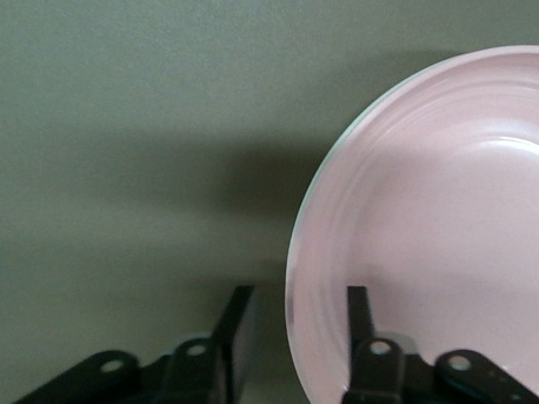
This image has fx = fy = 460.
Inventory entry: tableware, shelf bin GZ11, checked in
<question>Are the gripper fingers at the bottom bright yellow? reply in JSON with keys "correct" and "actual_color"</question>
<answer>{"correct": false, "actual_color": "black"}</answer>
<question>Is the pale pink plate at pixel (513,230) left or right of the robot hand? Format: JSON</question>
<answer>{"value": "right"}</answer>
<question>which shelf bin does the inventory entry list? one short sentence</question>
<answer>The entry lists shelf bin GZ11.</answer>
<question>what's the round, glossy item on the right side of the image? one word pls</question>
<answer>Plate</answer>
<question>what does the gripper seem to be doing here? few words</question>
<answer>Gripping a dish by its rim</answer>
